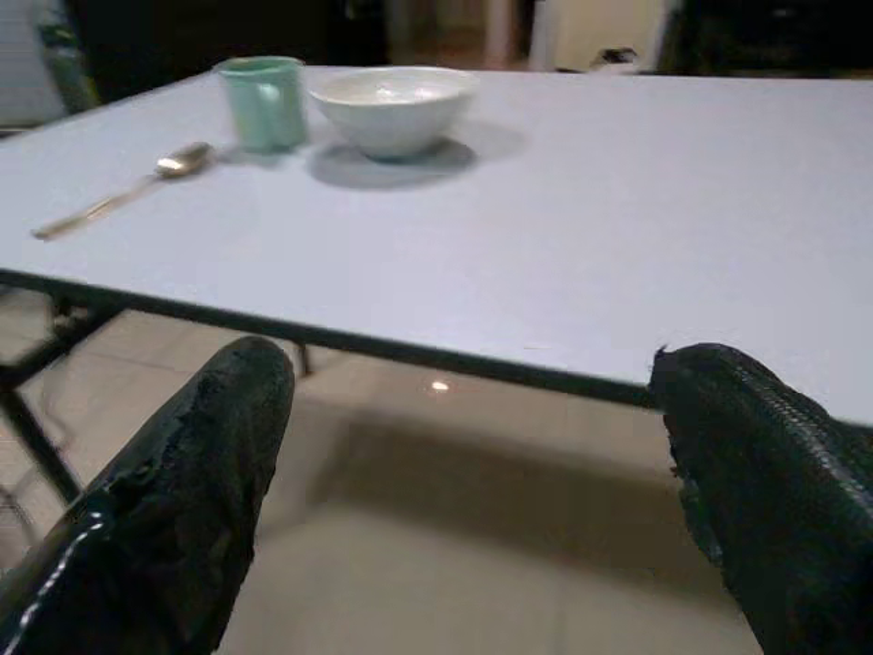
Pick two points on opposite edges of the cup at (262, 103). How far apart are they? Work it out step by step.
Physical size ≈ 7.1 cm
Edge pixels: (231, 106), (303, 101)
Apparent size = sqrt((303 - 231)^2 + (106 - 101)^2) = 72 px
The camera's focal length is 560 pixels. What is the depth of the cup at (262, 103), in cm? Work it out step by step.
Distance = focal length * physical size / apparent size = 560 * 7.1 / 72 = 55.2 cm
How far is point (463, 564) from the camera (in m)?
0.911
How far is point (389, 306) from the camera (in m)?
0.323
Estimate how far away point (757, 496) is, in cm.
7.2
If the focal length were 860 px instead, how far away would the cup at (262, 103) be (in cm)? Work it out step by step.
Distance = focal length * physical size / apparent size = 860 * 7.1 / 72 = 84.8 cm
